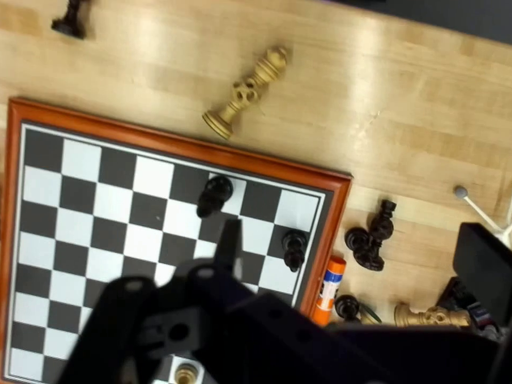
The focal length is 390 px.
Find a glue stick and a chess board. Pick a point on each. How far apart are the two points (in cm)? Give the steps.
Glue stick: pixel (328, 291), depth ≈ 44.9 cm
Chess board: pixel (151, 213), depth ≈ 43.0 cm
Difference in the image plane ≈ 21.7 cm
Depth difference = 44.9 - 43.0 = 1.9 cm
Straight-line distance = sqrt(difference in the image plane^2 + depth difference^2) = sqrt(21.7^2 + 1.9^2) = 21.8 cm
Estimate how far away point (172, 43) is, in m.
0.402
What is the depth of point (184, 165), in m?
0.415
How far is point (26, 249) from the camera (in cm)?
45.1
